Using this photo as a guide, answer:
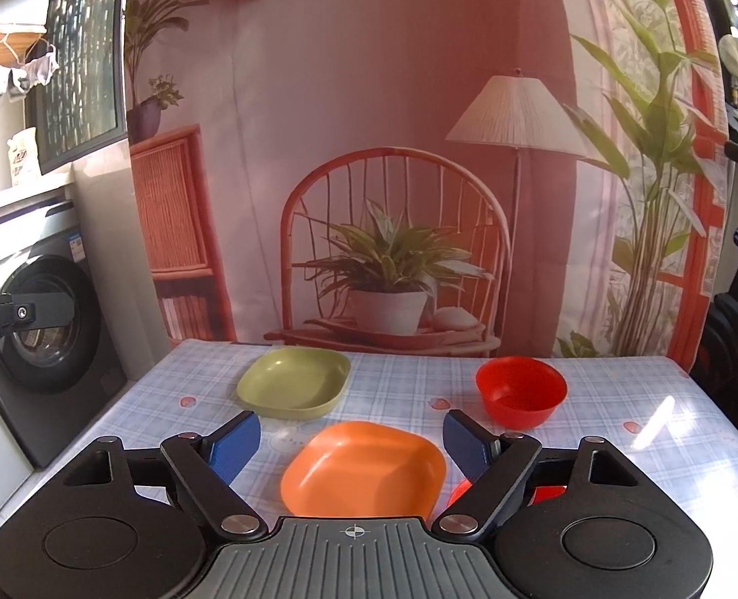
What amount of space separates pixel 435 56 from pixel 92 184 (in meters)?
1.279

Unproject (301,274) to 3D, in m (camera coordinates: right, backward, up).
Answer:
(-0.125, -0.684, 0.047)

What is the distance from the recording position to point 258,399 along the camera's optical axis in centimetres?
48.4

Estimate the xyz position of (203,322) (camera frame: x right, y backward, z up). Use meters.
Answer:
(-0.357, -0.748, -0.045)

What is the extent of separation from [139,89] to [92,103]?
1081 millimetres

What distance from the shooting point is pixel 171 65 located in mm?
541

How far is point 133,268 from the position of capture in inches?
46.66

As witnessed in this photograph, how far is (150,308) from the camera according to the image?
1.242m

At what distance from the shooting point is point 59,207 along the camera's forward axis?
3.268 ft

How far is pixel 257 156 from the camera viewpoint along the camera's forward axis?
0.603 metres

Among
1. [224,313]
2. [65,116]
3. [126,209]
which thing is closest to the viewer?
[224,313]

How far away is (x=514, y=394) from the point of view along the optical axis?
1.493 ft

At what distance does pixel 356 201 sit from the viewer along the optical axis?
2.011 feet

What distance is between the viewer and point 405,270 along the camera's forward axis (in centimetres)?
65.2

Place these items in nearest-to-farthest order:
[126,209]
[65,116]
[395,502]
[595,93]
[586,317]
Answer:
[395,502]
[595,93]
[586,317]
[126,209]
[65,116]

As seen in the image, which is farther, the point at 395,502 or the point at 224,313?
the point at 224,313

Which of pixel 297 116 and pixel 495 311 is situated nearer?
pixel 297 116

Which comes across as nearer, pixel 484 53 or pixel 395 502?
pixel 395 502

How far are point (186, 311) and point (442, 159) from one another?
60.4 cm

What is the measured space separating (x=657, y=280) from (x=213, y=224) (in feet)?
2.876

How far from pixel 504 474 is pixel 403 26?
633 mm

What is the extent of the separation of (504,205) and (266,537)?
24.21 inches

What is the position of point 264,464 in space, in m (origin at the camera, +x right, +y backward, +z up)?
(-0.117, -0.377, -0.185)
